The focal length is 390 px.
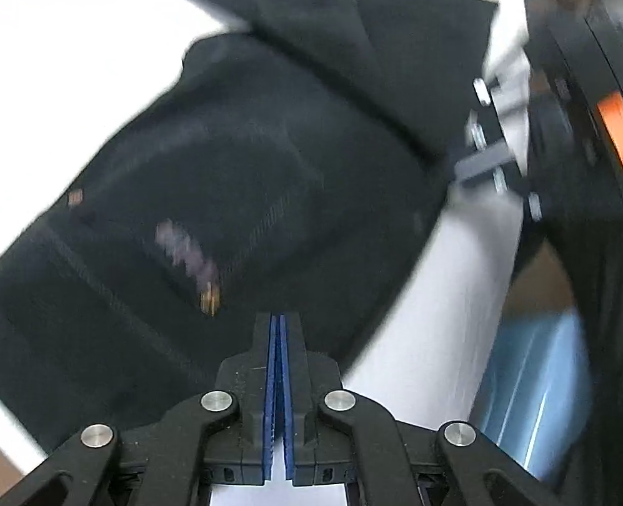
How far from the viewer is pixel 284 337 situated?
112 mm

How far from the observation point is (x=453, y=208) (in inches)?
12.27

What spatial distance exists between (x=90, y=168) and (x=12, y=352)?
0.529ft

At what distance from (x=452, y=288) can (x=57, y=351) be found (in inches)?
10.75

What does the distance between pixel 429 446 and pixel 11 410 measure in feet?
0.79

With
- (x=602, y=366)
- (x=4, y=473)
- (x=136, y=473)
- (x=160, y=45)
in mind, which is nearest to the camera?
(x=136, y=473)

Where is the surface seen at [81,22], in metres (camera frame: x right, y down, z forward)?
(-0.343, -0.348, 0.439)

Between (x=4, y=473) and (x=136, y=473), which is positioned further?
(x=4, y=473)

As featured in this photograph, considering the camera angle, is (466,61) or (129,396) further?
(466,61)

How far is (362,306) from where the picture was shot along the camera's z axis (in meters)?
0.25

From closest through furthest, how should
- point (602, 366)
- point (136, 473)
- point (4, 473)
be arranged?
point (136, 473)
point (4, 473)
point (602, 366)

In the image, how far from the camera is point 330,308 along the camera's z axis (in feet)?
0.81

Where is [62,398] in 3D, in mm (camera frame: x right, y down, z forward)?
(-148, 91, 189)

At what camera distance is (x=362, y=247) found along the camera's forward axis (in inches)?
10.74

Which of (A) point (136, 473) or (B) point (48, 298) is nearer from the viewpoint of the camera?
(A) point (136, 473)

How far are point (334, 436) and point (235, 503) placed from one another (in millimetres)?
152

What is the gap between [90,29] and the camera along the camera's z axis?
427 mm

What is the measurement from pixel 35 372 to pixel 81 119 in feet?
0.84

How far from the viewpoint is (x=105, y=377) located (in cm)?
20.4

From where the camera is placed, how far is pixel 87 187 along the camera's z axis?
26.9 centimetres

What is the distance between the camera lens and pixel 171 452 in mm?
64

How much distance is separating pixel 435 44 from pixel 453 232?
0.33 meters

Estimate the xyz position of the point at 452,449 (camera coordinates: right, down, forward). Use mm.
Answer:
(28, 39, 67)
